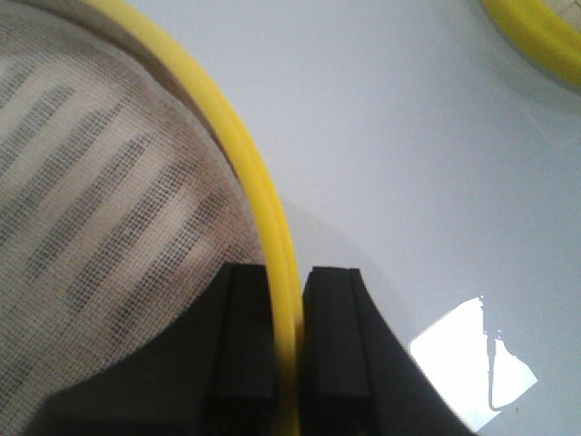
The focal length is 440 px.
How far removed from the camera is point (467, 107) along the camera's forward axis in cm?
25.5

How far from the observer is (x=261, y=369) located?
0.077m

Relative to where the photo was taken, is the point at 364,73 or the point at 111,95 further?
the point at 364,73

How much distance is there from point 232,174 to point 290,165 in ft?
0.270

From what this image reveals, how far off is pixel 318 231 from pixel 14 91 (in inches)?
5.83

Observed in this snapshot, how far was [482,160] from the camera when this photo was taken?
24.8 cm

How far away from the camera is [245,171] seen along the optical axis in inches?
4.03

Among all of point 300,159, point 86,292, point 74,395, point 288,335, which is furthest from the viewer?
point 300,159

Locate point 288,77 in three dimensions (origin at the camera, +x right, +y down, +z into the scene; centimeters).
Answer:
(-0.2, -6.8, 25.4)

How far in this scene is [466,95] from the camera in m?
0.256

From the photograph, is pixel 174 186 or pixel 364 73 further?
pixel 364 73

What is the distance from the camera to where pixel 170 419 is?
0.198ft

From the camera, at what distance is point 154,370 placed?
7.2cm

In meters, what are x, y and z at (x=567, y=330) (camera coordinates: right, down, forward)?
(0.141, 0.067, 0.228)

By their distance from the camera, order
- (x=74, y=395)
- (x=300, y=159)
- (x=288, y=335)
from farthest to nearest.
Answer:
(x=300, y=159) → (x=288, y=335) → (x=74, y=395)

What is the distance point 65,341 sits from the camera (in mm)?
156

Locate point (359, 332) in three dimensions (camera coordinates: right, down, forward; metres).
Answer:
(0.014, 0.027, 0.088)

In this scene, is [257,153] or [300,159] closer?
[257,153]

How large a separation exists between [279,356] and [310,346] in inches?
0.41

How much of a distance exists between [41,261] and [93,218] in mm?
24

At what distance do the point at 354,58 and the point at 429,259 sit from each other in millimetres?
121

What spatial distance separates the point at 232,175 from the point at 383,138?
0.115 m

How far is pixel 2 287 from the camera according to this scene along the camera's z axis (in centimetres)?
16.2
